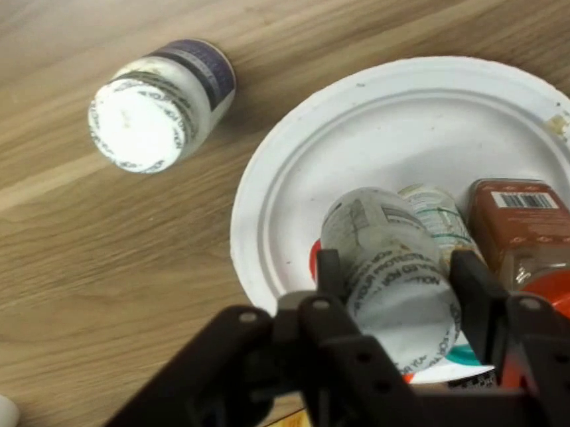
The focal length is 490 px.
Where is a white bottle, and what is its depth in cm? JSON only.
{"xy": [157, 109], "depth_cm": 19.0}
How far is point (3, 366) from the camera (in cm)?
39.2
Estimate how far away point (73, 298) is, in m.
0.351
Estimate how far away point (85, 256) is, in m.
0.333
